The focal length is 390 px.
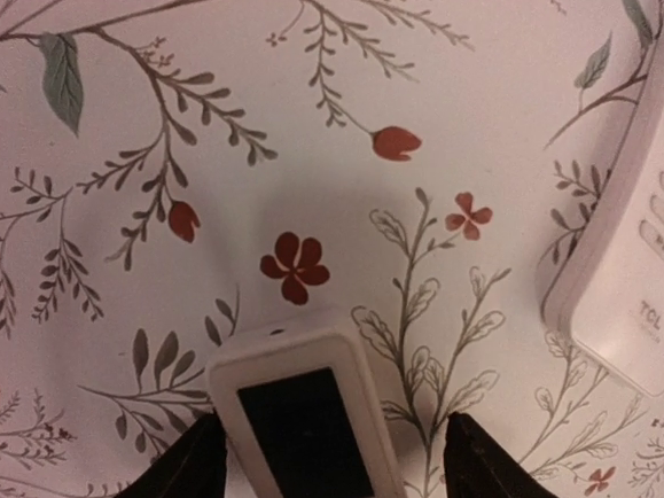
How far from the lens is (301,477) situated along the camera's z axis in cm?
8.1

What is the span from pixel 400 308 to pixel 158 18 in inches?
4.07

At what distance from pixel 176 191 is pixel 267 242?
27mm

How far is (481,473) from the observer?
69 millimetres

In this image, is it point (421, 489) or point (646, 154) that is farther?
point (421, 489)

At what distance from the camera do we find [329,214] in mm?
95

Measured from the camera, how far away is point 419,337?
98mm

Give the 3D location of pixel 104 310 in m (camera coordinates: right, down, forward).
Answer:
(-0.064, 0.018, 0.096)

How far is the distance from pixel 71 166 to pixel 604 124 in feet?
0.512

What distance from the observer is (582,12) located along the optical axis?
9.0 cm

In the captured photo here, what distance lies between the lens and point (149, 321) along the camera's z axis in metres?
0.097

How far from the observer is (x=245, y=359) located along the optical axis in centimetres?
8.1

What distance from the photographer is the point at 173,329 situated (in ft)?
0.318

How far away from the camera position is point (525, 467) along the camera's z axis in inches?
4.03

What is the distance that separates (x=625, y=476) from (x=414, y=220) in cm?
13.4

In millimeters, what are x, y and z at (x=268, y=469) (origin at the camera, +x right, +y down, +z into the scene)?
(-15, 52, 82)

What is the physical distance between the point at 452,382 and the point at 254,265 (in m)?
0.061

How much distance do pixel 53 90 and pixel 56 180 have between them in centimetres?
2.8

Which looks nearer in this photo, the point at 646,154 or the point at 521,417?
the point at 646,154

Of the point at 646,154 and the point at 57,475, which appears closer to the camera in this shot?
the point at 646,154

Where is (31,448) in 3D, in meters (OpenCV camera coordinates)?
(-0.109, 0.074, 0.101)
